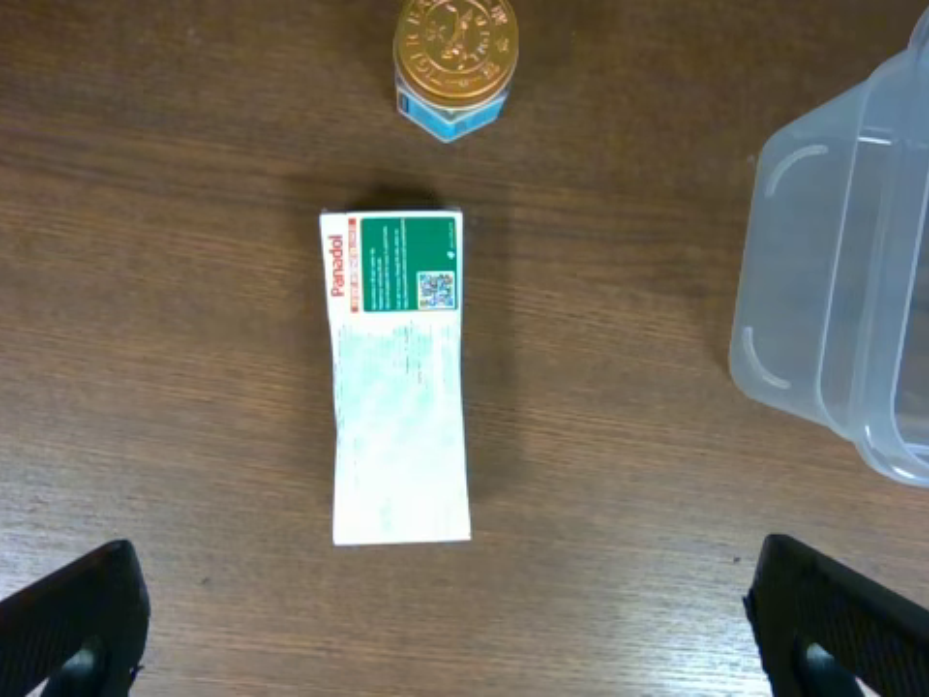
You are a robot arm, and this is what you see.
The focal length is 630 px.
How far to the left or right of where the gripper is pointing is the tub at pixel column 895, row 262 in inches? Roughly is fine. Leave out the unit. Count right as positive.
5
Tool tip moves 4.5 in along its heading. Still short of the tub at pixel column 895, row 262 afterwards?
Nope
